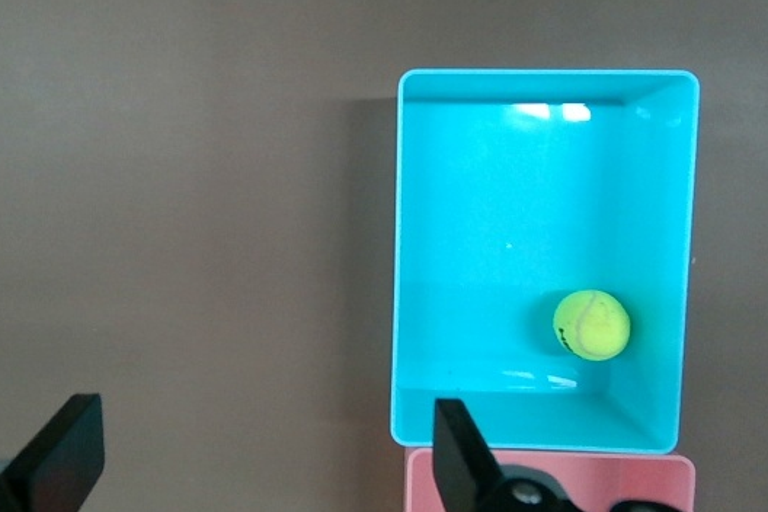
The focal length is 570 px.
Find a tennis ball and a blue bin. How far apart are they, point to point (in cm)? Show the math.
Tennis ball: at (589, 320), depth ≈ 51.2 cm
Blue bin: at (547, 181), depth ≈ 56.2 cm
Difference in the image plane ≈ 13.1 cm
Depth difference = 56.2 − 51.2 = 5.0 cm
Total distance = √(difference in the image plane² + depth difference²) = √(13.1² + 5.0²) = 14.0 cm
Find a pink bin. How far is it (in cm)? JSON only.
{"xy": [595, 480], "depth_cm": 57.7}
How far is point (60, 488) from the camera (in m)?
0.124
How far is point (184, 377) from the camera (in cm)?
59.5
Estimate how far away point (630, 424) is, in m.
0.516
